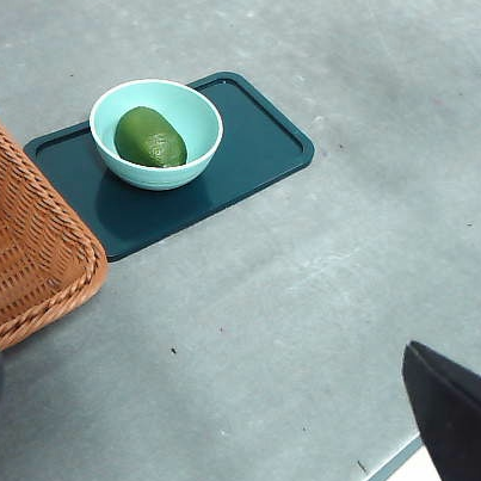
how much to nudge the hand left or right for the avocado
Left 5.1cm.
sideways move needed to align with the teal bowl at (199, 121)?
Left 0.7cm.
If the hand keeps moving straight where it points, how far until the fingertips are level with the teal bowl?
42.3cm.
